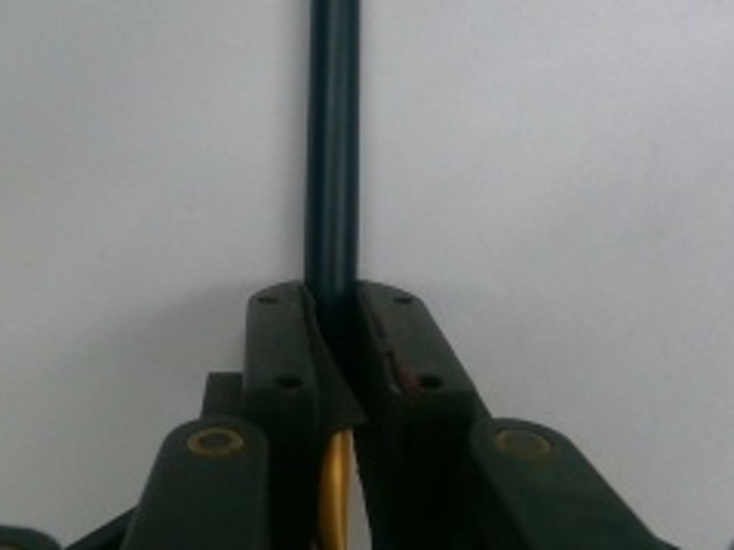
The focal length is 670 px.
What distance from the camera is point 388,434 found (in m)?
0.074

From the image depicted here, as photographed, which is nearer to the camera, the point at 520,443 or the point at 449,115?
the point at 520,443

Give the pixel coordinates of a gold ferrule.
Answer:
(333, 505)

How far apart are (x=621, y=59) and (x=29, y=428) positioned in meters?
0.109

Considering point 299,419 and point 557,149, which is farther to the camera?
point 557,149

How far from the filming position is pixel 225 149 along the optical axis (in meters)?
0.100

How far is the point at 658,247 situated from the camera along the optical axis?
0.375 feet

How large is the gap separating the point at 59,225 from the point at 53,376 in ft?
0.079

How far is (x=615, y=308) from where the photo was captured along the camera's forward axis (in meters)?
0.115

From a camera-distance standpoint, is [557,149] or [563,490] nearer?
[563,490]

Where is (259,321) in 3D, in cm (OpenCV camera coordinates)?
(-1.4, 0.6, 8.4)

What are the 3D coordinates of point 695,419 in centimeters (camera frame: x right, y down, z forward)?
(5.5, 2.5, 12.0)

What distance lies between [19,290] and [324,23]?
0.061 meters

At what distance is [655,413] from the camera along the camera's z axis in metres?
0.119

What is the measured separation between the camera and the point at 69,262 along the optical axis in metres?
0.098

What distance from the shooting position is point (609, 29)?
0.353 ft

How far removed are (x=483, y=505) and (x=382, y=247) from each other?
0.047 m

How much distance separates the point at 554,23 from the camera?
0.347ft
